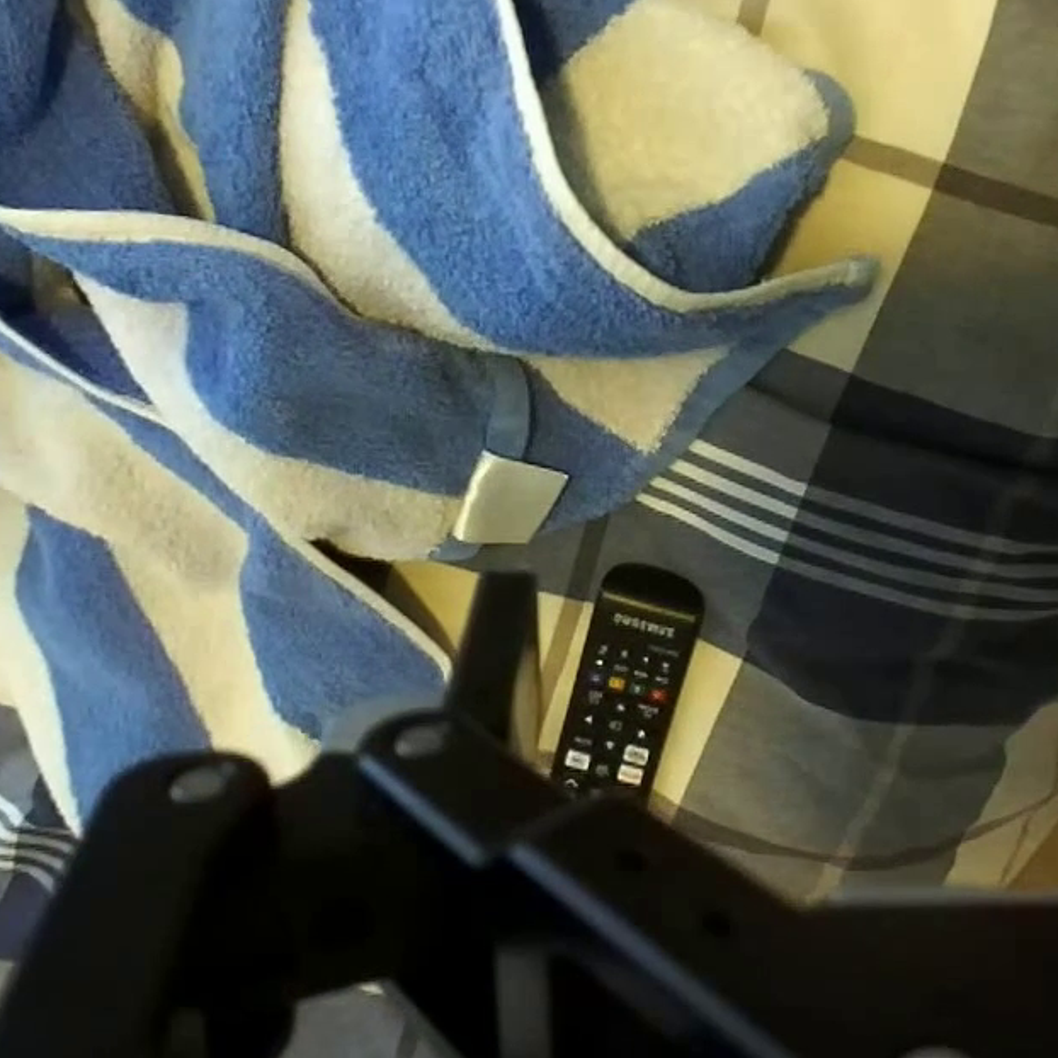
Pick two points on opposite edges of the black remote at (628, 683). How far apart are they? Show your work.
Physical size ≈ 4.4 cm
Edges: (577, 668), (677, 699)
Apparent size = √((677 − 577)² + (699 − 668)²) = 105 px
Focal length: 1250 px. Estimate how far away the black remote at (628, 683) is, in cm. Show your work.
Depth = focal length × physical size / apparent size = 1250 × 4.4 / 105 = 52.4 cm
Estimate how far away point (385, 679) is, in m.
0.519
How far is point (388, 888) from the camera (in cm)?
11.4
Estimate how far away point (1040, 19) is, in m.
0.413
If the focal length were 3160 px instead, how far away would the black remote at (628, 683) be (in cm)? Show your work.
Depth = focal length × physical size / apparent size = 3160 × 4.4 / 105 = 132.4 cm
